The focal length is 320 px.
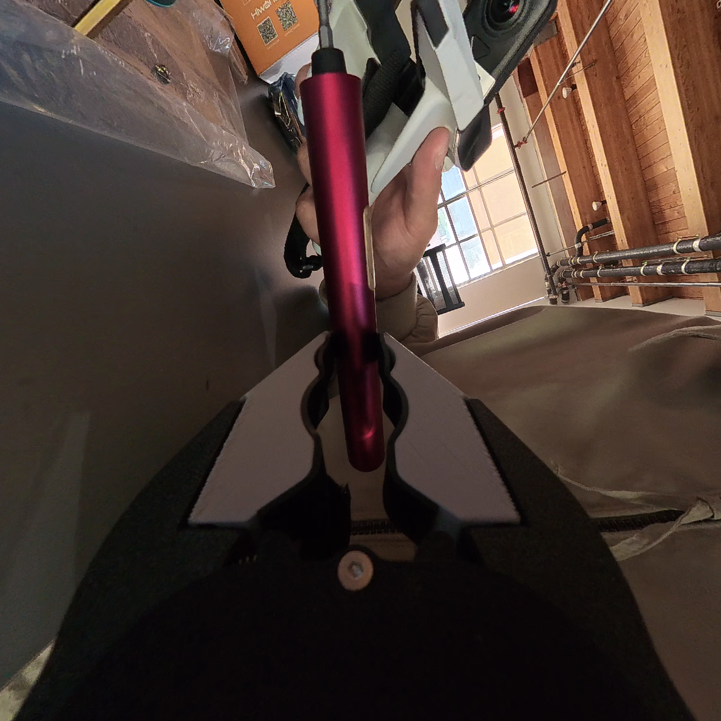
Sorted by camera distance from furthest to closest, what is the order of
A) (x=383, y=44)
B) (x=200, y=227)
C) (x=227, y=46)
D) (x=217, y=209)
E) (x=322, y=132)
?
(x=227, y=46) → (x=217, y=209) → (x=200, y=227) → (x=383, y=44) → (x=322, y=132)

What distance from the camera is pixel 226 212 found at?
211mm

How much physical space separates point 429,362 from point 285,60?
369mm

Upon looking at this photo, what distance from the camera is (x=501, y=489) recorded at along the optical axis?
6.8 centimetres

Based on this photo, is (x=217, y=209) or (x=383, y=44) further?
(x=217, y=209)

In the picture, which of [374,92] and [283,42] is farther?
[283,42]

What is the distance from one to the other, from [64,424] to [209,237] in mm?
129

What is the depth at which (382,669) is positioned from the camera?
4.1 centimetres

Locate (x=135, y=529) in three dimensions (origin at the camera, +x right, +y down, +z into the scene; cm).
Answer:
(-4.3, 3.2, 6.0)

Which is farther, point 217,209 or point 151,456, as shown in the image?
point 217,209

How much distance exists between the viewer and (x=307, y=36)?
33.5 cm

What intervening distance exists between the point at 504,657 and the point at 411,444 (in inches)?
1.66

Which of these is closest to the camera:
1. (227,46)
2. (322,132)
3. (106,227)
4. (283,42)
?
(322,132)

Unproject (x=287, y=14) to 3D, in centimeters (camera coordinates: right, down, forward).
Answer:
(-7.4, -35.0, 32.6)

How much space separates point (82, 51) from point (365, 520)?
0.252 m

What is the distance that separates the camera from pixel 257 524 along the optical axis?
62 millimetres

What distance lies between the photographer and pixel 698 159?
2.678 metres

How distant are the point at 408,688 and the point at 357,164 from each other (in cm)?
12.9

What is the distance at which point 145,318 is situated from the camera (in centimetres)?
12.8

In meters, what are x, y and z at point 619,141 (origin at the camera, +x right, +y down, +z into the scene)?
(2.971, -2.511, 3.685)

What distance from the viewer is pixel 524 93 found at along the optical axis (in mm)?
4945

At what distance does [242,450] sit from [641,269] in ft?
14.631

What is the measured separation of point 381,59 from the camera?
0.157m
